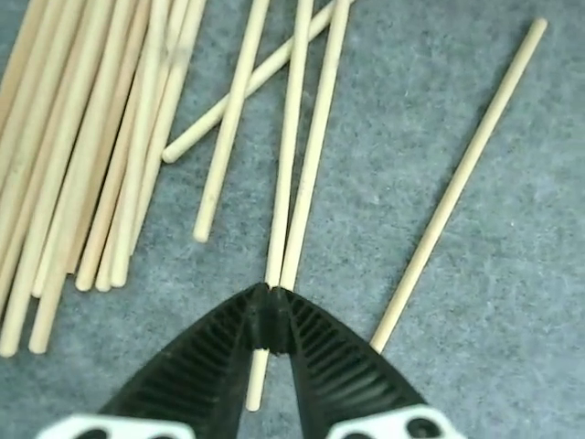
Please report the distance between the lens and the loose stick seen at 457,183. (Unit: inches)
About 6.8 inches.

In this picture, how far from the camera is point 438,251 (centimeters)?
About 17.5 centimeters.

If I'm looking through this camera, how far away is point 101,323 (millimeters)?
I'd say 165 millimeters.

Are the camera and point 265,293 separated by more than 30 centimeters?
No.

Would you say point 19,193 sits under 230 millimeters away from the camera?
Yes.

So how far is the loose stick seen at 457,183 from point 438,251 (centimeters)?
approx 3.0 centimeters

